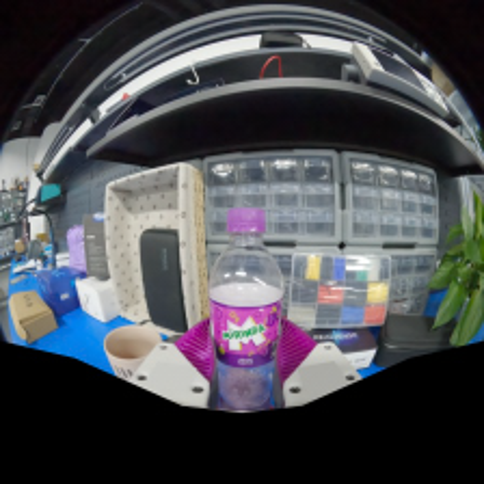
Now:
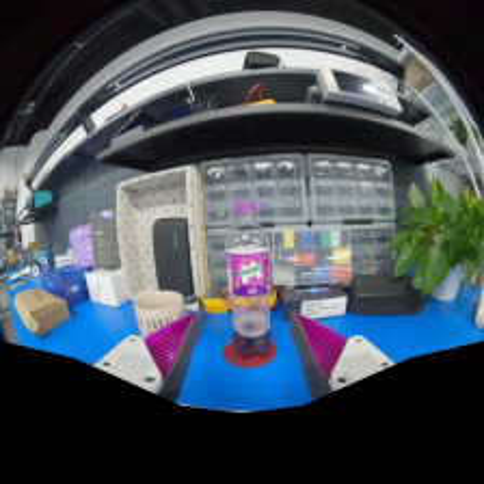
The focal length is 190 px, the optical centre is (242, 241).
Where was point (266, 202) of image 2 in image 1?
[287, 213]
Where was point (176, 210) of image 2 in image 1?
[171, 218]
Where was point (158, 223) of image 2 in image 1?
[146, 235]
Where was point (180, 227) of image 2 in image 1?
[170, 243]
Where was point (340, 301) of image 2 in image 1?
[367, 354]
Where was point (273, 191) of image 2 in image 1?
[297, 199]
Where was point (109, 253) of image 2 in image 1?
[101, 261]
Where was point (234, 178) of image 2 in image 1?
[246, 179]
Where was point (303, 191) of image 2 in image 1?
[337, 201]
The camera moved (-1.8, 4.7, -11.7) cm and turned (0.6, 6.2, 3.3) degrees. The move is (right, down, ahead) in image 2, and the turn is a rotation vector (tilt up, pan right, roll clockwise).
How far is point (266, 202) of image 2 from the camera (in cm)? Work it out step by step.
In image 1: (287, 213)
Lens distortion: small
With the camera's turn undone = (287, 213) rotated by (-0.6, -6.2, -3.3) degrees = (264, 214)
Parallax in y = 214 − 202 = 12 px
Pixels from centre = 214 − 241 = -27 px
Depth = (focal length × move down − pixels from centre × move ahead) / parallax = (190 × 4.7 − (-27) × (-11.7)) / 12 = (893 − 315.9) / 12 = 577.1 / 12 = 48.1 cm
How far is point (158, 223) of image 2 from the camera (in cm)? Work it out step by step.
In image 1: (146, 235)
Lens distortion: too large to triangulate
Depth ≈ 42.8 cm
